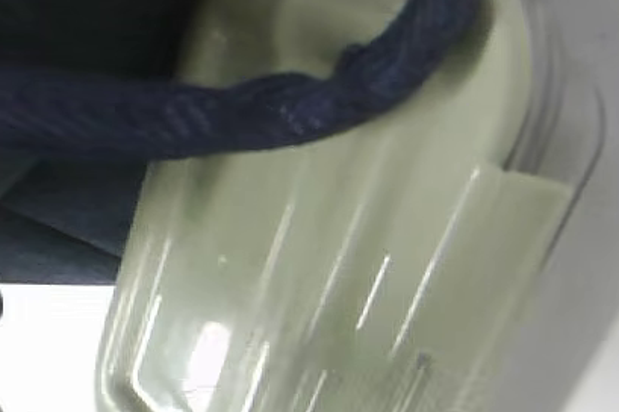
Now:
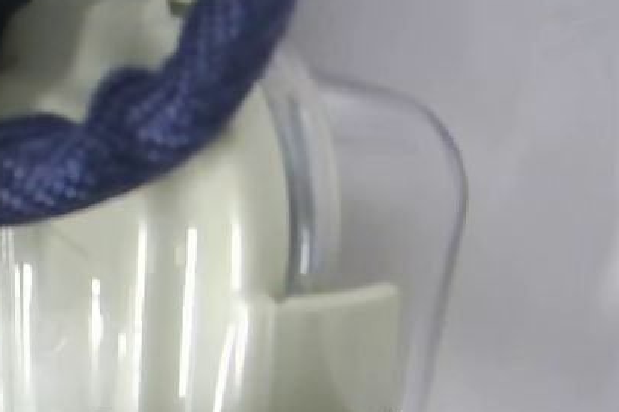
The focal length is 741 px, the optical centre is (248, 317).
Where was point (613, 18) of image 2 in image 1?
out of view
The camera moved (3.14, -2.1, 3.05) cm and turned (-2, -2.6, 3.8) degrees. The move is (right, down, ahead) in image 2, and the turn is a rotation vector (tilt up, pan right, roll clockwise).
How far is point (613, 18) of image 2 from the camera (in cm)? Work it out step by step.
Same point in image 1: out of view, so can't triangulate
Estimated depth ≈ 12.1 cm
